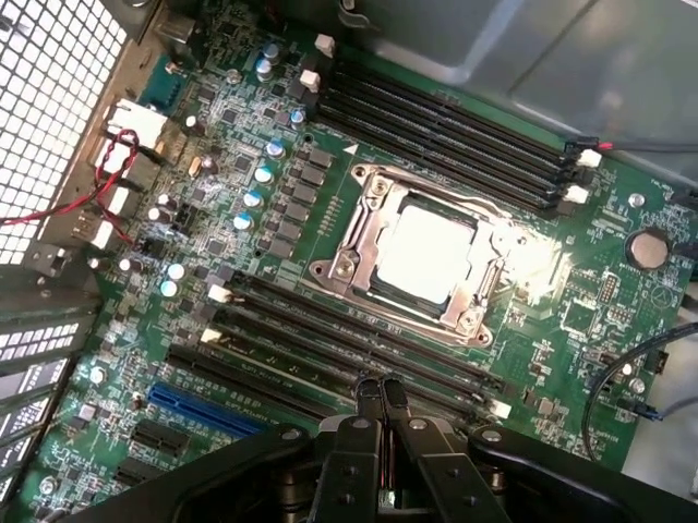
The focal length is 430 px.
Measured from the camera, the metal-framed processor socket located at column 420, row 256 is 8.7in away.
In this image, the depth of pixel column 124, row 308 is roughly 8.6in.
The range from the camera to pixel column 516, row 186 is 9.0in.
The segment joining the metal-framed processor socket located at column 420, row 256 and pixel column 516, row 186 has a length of 2.6in.
